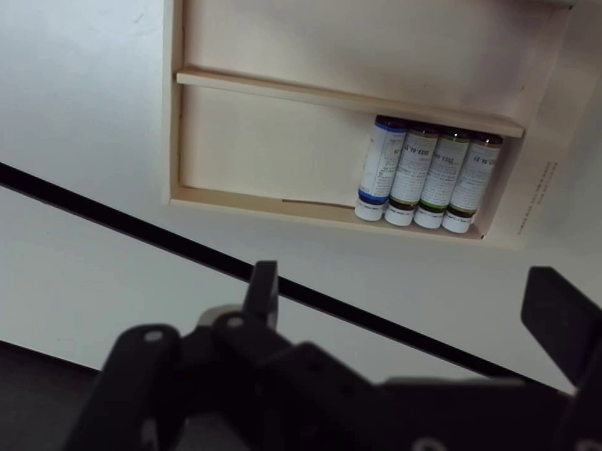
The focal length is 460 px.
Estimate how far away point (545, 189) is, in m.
0.350
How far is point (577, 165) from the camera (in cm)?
37.2
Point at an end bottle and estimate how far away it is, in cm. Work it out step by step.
Location: (381, 163)
Edge pixels: (366, 220), (393, 118)
Size in pixels = √((393 − 366)² + (220 − 118)²) = 106 px
Real size ≈ 8.0 cm
Distance = focal length × real size ÷ size in pixels = 460 × 8.0 ÷ 106 = 34.7 cm
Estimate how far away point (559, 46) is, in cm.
30.5
